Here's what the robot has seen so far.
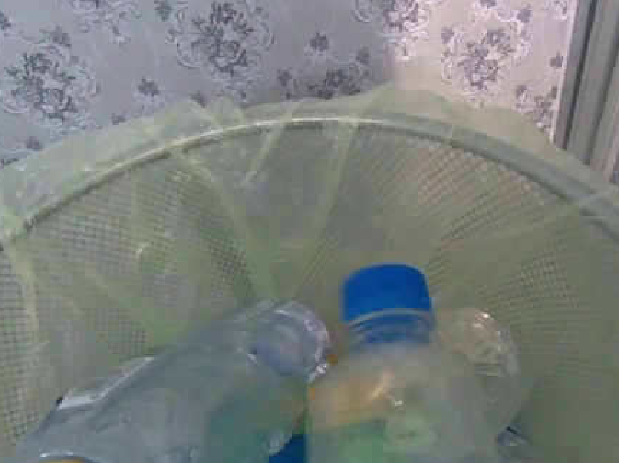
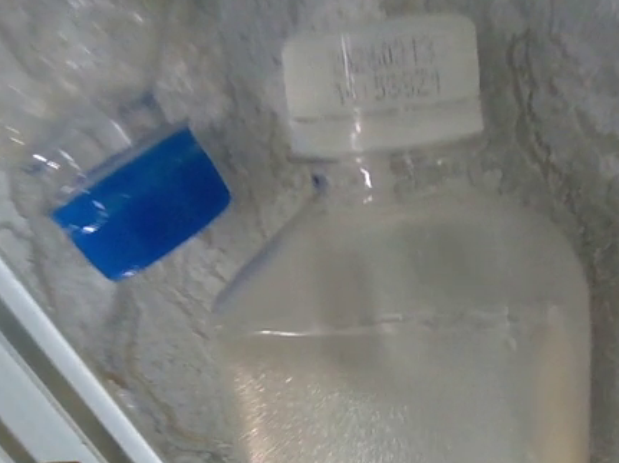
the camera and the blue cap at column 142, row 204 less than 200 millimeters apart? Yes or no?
Yes
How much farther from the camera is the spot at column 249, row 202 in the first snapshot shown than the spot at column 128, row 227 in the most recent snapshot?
131 millimeters
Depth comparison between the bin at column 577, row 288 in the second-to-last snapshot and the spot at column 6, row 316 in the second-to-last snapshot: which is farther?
The spot at column 6, row 316 in the second-to-last snapshot
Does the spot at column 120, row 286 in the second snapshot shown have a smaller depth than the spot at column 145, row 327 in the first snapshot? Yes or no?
Yes
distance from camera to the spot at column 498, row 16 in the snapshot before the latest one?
About 383 millimeters
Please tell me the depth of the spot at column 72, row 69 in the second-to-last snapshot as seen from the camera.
About 368 millimeters
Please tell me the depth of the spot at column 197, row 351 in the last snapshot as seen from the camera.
About 145 millimeters
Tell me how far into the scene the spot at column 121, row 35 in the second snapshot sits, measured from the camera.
About 127 millimeters
